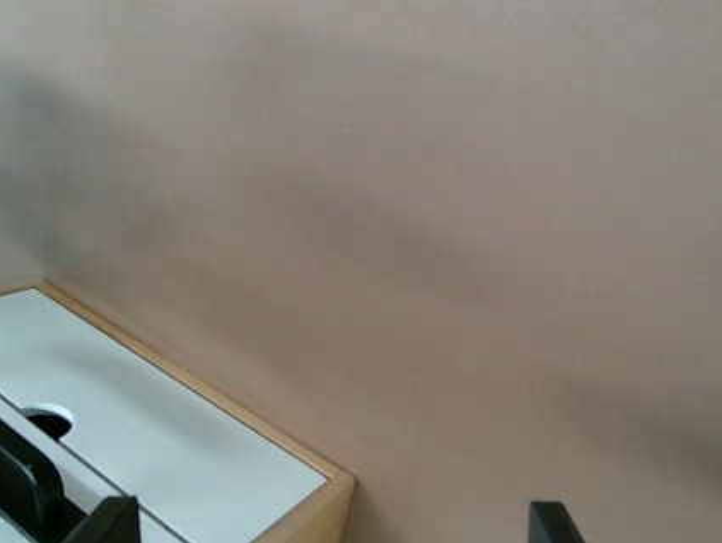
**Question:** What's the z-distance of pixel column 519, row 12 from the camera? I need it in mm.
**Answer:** Roughly 301mm

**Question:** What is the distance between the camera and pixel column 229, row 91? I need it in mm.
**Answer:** Roughly 413mm

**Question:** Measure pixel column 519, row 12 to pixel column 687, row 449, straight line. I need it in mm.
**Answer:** Roughly 219mm

